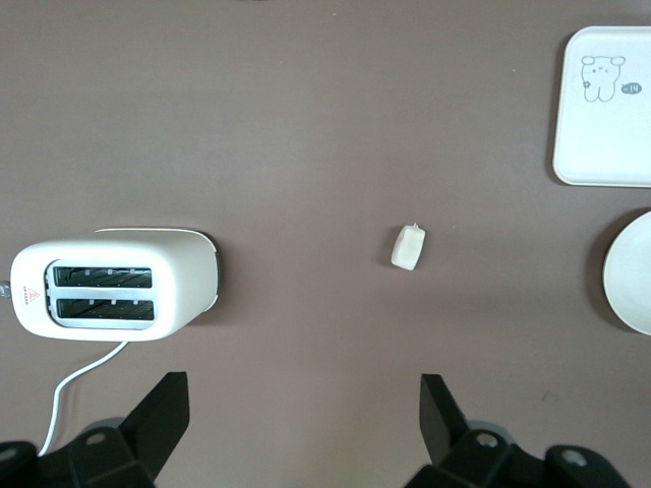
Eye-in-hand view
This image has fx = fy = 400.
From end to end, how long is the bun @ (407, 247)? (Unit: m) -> 0.068 metres.
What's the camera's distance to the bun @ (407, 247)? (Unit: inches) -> 23.1 inches.
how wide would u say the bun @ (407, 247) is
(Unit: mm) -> 39 millimetres.
